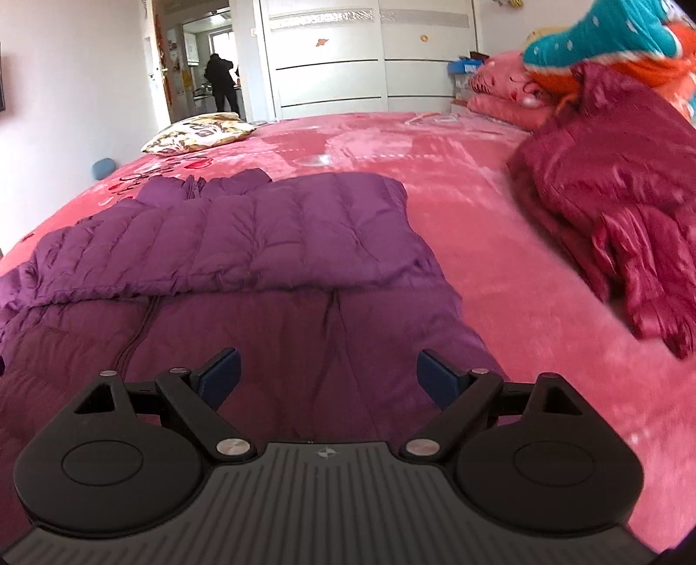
Input: How far are the pink bedspread at column 500, row 270 and the spot at pixel column 216, row 197 from each other?
Output: 31.8 centimeters
Input: Is it the crumpled dark red jacket at column 617, row 226 or the spot at pixel column 232, row 186 that's closer to the camera?
Output: the crumpled dark red jacket at column 617, row 226
Input: What's the distance to the pink bedspread at column 500, row 270 from the camera position?
Output: 28.2 centimeters
Input: the camera and the spot at pixel column 150, row 353 more than 9 centimeters apart?
Output: yes
Input: Which of the two, the spot at pixel column 386, row 38 or the spot at pixel column 189, row 537, is further from the camera?
Output: the spot at pixel column 386, row 38
Input: Quick one: depth of the spot at pixel column 386, row 310?
Output: 20.2 centimeters
Input: Looking from the camera, how much further away is the spot at pixel column 359, row 63 than the spot at pixel column 216, row 197?
Output: 140.6 centimeters
Input: What is the distance between the spot at pixel column 386, row 38 and the crumpled dark red jacket at column 617, row 226, measured point to point?
Output: 214.3 centimeters
